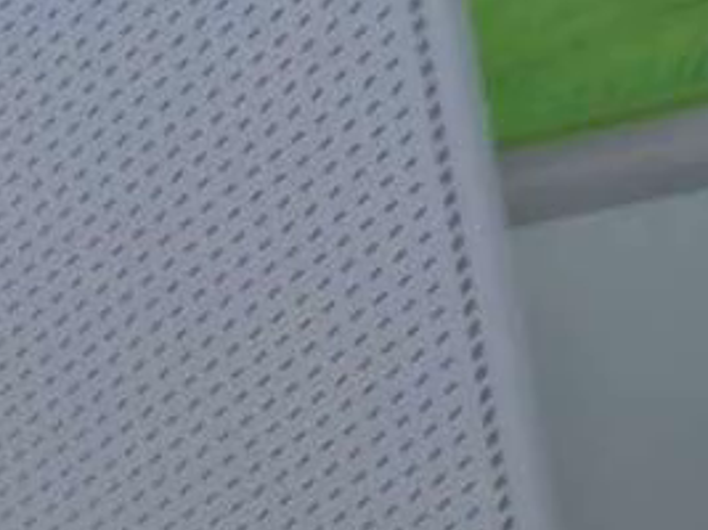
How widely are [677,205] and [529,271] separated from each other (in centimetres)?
16.7

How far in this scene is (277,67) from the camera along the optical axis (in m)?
0.686

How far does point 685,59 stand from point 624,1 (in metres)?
0.089

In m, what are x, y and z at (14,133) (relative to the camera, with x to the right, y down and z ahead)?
(-0.236, -0.091, 0.717)

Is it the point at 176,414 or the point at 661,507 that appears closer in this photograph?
the point at 176,414

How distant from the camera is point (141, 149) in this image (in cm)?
70.1

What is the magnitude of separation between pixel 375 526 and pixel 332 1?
1.104ft

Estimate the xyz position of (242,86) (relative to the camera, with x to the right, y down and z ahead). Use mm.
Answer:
(-74, -116, 690)

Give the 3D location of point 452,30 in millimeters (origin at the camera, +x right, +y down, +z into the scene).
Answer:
(60, -147, 683)

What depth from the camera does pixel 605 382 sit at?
1.160 meters

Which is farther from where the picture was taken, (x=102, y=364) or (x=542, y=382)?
(x=542, y=382)

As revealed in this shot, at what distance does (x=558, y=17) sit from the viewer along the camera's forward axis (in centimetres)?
117.4

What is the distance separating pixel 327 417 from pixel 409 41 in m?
0.243

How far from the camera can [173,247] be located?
69.6 cm

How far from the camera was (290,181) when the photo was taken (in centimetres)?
68.3

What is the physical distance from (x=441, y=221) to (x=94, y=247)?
0.234m

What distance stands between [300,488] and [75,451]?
0.161m

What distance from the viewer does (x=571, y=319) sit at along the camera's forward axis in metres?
1.167

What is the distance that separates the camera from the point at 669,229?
1.151 metres

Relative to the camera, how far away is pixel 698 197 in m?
1.146

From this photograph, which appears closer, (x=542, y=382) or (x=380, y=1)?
(x=380, y=1)
